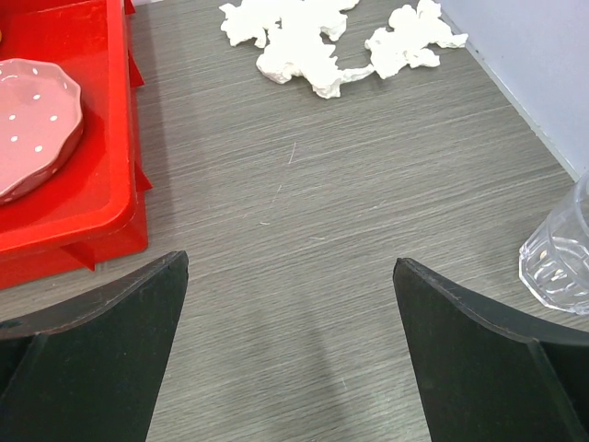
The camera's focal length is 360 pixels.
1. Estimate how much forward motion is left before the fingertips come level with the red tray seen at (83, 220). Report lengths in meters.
0.065 meters.
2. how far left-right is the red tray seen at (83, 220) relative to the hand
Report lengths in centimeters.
13.5 centimeters left.
